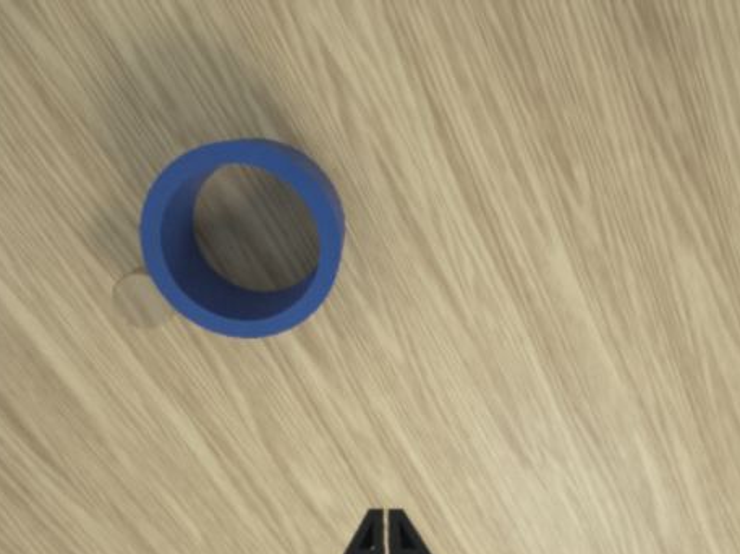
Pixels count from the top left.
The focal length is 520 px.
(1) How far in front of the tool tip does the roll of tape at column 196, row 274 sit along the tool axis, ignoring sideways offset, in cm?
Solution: about 17.0 cm
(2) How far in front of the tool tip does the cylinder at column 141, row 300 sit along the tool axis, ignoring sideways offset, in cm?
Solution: about 16.2 cm
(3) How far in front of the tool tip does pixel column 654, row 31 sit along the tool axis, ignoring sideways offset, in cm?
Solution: about 19.5 cm
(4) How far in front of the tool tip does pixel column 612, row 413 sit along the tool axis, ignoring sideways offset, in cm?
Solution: about 19.2 cm
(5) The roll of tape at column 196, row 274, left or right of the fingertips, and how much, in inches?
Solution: left: 3.8 in
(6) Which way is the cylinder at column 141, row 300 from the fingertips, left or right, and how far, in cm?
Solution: left: 12.5 cm
